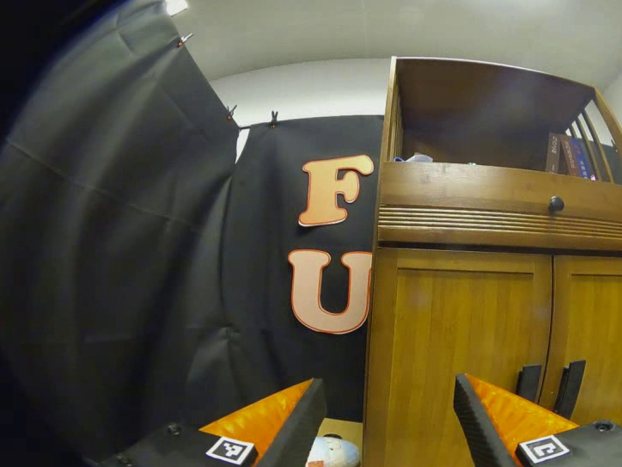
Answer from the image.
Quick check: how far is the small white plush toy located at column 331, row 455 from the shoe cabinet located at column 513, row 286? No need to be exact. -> 602 millimeters
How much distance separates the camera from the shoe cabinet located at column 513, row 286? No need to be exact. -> 323 millimeters
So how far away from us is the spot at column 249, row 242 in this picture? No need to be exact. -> 1113 millimeters
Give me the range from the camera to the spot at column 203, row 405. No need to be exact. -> 768 millimeters
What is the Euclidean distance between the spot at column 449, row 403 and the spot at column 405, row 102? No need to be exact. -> 959 millimeters
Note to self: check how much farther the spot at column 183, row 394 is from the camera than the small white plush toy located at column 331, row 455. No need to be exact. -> 274 millimeters
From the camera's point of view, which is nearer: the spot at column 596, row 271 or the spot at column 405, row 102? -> the spot at column 596, row 271
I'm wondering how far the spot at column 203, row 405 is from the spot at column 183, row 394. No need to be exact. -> 99 millimeters
